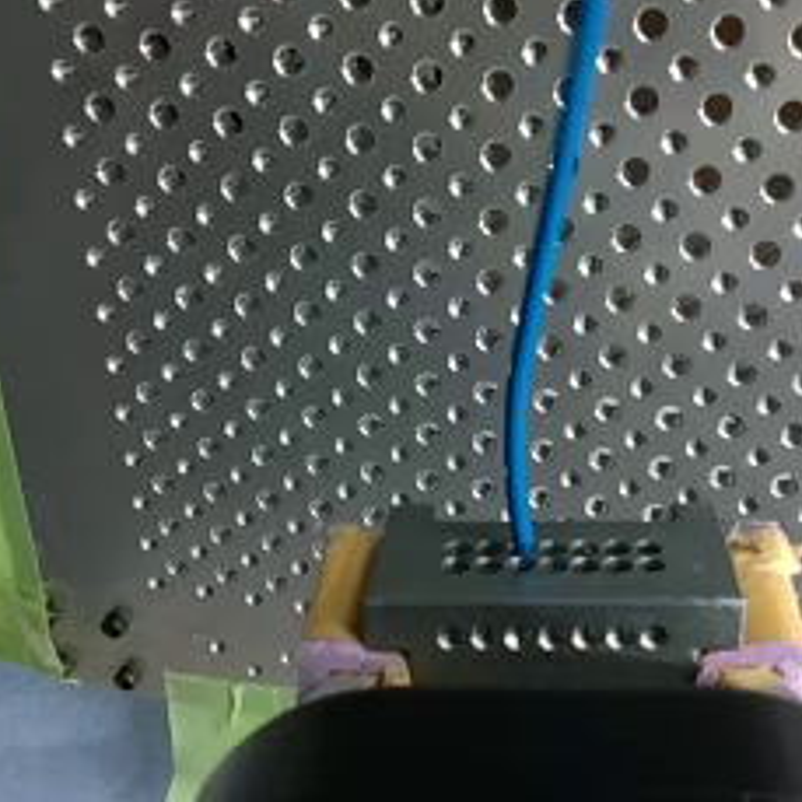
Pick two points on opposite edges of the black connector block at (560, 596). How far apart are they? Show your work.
True size ≈ 4.0 cm
Endpoints: (361, 601), (739, 592)
Size in the image = √((739 − 361)² + (601 − 592)²) = 378 px
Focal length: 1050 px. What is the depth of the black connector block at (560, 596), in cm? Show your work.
Distance = focal length × true size ÷ size in the image = 1050 × 4.0 ÷ 378 = 11.1 cm
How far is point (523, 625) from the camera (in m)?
0.11
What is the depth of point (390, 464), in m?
0.37
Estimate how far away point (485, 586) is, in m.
0.11
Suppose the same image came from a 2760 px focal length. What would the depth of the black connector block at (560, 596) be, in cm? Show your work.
Distance = focal length × true size ÷ size in the image = 2760 × 4.0 ÷ 378 = 29.2 cm
